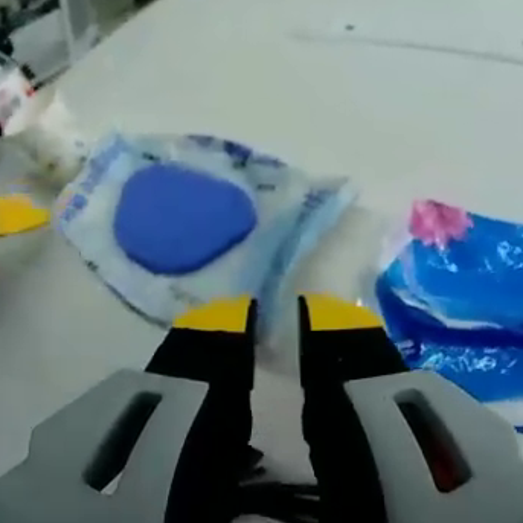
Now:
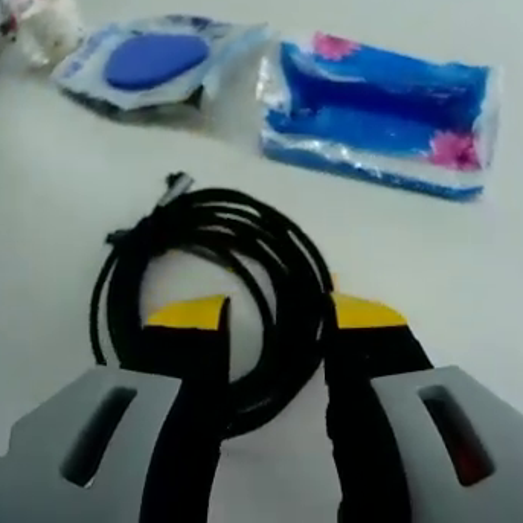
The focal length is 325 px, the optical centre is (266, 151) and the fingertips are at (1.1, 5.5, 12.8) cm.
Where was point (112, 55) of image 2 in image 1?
[123, 195]
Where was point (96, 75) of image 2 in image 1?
[106, 230]
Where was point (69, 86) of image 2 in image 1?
[72, 239]
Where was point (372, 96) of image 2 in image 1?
[498, 333]
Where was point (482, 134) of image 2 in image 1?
out of view
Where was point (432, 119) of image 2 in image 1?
out of view
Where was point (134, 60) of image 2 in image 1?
[154, 216]
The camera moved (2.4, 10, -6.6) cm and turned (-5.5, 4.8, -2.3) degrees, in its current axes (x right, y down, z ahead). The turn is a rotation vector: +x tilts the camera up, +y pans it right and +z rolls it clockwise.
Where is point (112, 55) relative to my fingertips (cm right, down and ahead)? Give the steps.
Match in image 1: (123, 195)
Lens distortion: too large to triangulate
Depth by eye: about 27.8 cm
Right of the camera: about -14.9 cm
Down from the camera: about -9.3 cm
From the fingertips = (right, down, depth) - fingertips = (-14.9, -9.3, 27.8) - (1.1, 5.5, 12.8) = (-16.0, -14.8, 15.0) cm
If I closed now, would that point be between the fingertips? no
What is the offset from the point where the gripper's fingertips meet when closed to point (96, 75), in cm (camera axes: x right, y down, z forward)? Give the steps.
Match in image 1: (106, 230)
Lens distortion: too large to triangulate
Depth by eye: about 27.1 cm
Right of the camera: about -16.1 cm
Down from the camera: about -7.2 cm
From the fingertips = (right, down, depth) - fingertips = (-16.1, -7.2, 27.1) - (1.1, 5.5, 12.8) = (-17.2, -12.7, 14.3) cm
If I closed now, would that point be between the fingertips? no
